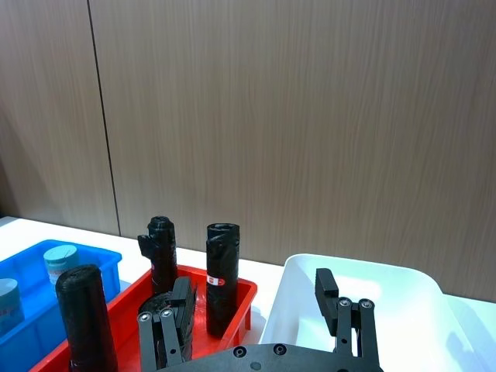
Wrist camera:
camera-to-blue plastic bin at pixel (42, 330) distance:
40 cm
